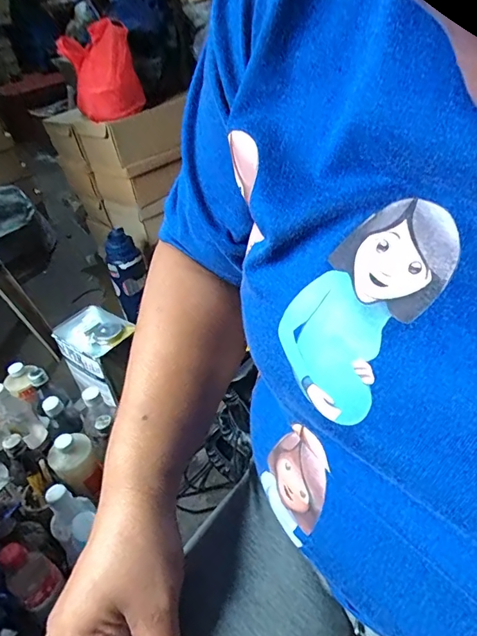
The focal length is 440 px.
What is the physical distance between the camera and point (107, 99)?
0.998 metres

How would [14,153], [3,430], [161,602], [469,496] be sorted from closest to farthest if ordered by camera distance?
[469,496] → [161,602] → [3,430] → [14,153]

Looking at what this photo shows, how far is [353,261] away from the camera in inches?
6.71

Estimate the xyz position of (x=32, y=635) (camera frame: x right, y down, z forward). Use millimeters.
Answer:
(-291, 450, 623)

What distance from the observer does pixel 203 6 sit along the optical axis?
41.28 inches

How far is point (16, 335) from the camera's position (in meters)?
1.335

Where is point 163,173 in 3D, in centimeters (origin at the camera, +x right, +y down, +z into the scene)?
(-19.3, -37.4, 113.7)

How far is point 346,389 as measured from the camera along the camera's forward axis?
0.164m

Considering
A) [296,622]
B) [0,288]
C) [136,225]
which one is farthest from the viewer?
[136,225]

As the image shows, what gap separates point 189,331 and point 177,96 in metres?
1.046

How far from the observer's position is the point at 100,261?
149.9 cm

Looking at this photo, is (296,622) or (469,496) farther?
(296,622)

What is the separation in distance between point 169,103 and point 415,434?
1.175 metres

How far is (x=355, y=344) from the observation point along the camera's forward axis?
16.0 cm

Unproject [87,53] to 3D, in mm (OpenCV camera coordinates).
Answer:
(-356, -623, 1035)

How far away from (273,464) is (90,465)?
0.634m

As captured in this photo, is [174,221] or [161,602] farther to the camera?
[174,221]

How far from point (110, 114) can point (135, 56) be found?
0.486ft

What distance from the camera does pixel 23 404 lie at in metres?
0.894

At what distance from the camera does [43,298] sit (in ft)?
4.612

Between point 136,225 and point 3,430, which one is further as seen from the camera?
point 136,225

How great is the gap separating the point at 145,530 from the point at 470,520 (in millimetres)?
175

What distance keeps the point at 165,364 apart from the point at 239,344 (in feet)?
0.233
